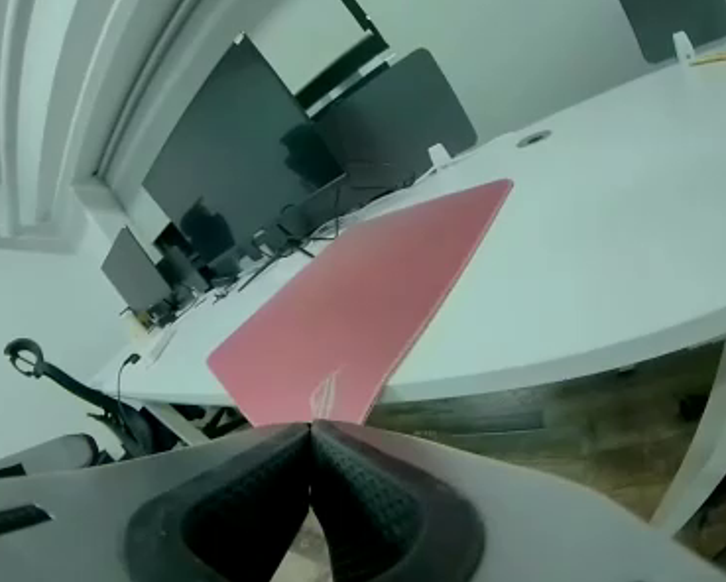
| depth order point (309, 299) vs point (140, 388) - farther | Point (140, 388) |
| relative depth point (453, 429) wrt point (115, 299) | -987 millimetres |
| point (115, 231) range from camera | 1443 millimetres |
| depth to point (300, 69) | 829 millimetres |
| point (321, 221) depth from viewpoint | 818 millimetres |
